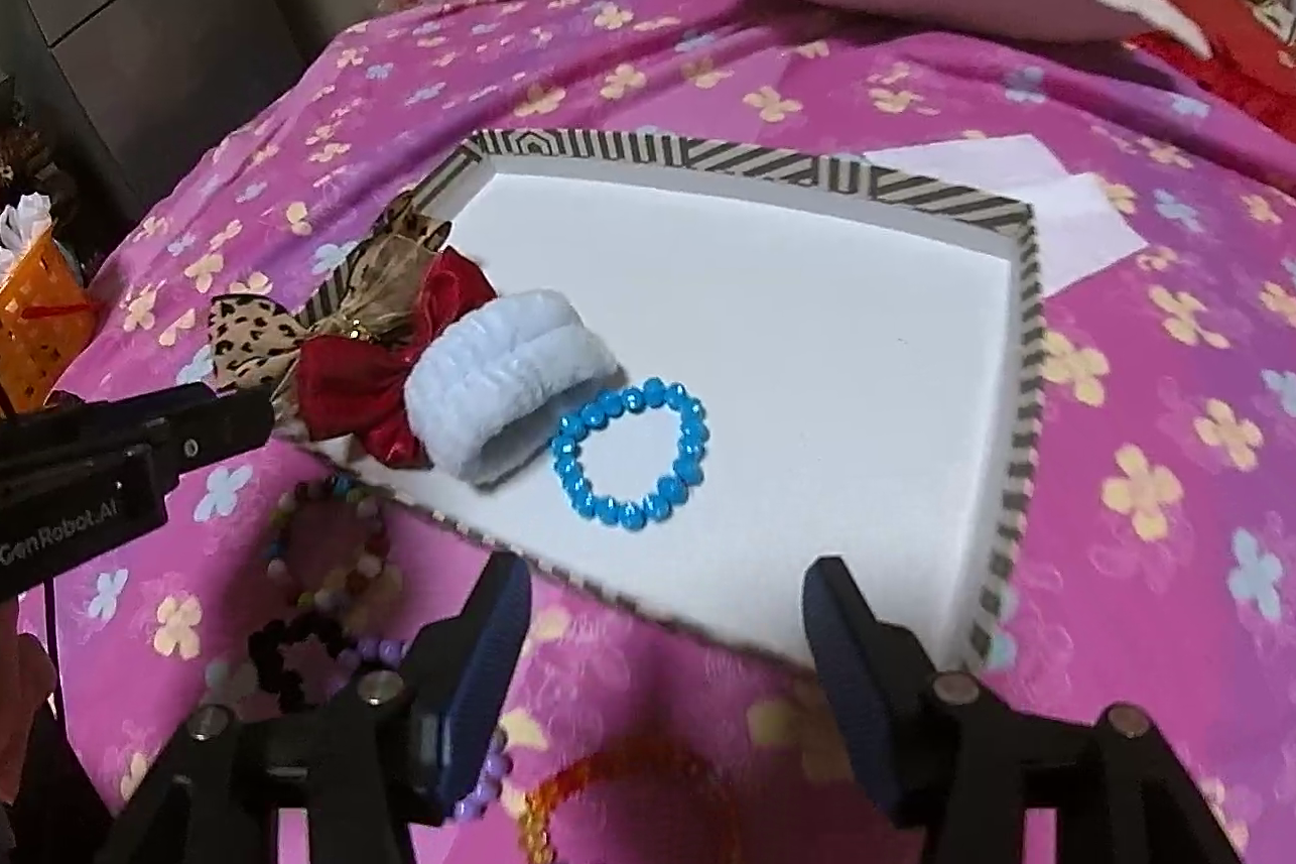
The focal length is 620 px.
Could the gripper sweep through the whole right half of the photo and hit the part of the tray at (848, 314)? yes
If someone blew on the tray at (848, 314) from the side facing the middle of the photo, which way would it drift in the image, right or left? right
